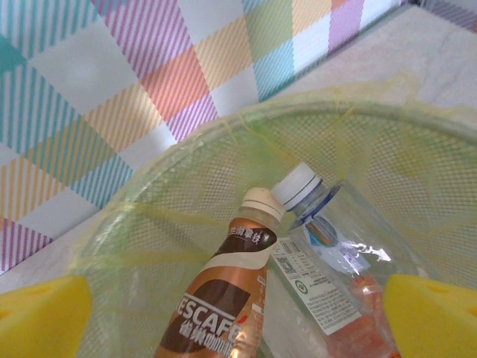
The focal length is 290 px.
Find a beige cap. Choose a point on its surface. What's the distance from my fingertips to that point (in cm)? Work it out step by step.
Where the fingertips would meet: pixel (236, 290), depth ≈ 9.3 cm
Beige cap: pixel (258, 198), depth ≈ 21.3 cm
Forward = object depth - fingertip depth = 21.3 - 9.3 = 12.0 cm
Right of the fingertips ≈ 1.7 cm
Down from the fingertips ≈ -2.2 cm
Straight-line distance = sqrt(forward^2 + right^2 + down^2) = sqrt(12.0^2 + 1.7^2 + (-2.2)^2) = 12.3 cm
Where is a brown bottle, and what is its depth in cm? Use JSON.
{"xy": [216, 321], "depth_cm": 16.7}
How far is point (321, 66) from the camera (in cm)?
56.1
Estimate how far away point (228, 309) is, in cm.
17.1
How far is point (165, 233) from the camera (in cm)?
19.5
